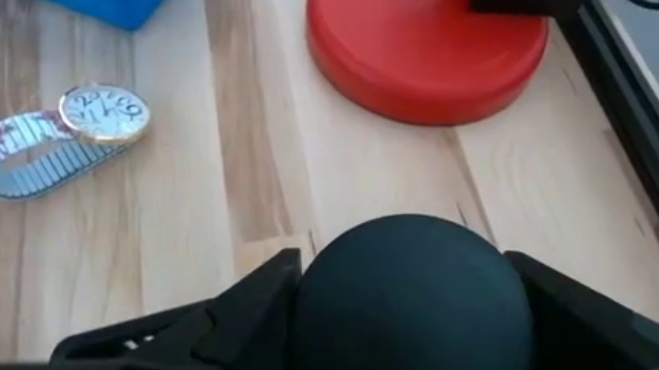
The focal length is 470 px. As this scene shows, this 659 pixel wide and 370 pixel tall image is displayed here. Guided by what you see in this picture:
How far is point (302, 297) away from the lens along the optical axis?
8.5cm

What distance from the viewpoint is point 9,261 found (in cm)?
23.3

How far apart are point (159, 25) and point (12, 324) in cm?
18.4

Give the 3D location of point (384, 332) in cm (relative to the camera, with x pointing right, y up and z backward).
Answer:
(0.9, -2.5, -8.0)

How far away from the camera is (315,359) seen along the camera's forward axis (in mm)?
82

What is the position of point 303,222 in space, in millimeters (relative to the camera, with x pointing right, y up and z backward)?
(-13, -19, -244)

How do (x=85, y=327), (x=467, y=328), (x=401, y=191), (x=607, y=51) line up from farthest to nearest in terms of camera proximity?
1. (x=607, y=51)
2. (x=401, y=191)
3. (x=85, y=327)
4. (x=467, y=328)

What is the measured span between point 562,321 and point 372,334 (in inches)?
1.24

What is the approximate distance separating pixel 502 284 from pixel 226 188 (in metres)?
0.19

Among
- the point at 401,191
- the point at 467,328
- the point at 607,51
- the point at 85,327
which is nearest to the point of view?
the point at 467,328

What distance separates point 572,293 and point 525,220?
17.9cm

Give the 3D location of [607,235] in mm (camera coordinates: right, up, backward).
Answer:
(148, -27, -243)

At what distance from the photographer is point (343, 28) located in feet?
0.88

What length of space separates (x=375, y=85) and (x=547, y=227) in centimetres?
12.0

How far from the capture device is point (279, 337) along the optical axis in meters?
0.08

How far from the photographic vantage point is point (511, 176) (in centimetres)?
25.8

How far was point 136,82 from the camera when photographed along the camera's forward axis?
0.920ft

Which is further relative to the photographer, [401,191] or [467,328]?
[401,191]

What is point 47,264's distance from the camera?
0.762ft

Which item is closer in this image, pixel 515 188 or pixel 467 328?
pixel 467 328

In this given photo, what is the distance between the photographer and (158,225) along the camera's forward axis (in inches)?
9.53

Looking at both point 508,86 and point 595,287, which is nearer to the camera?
point 595,287

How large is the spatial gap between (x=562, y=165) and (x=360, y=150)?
0.376ft
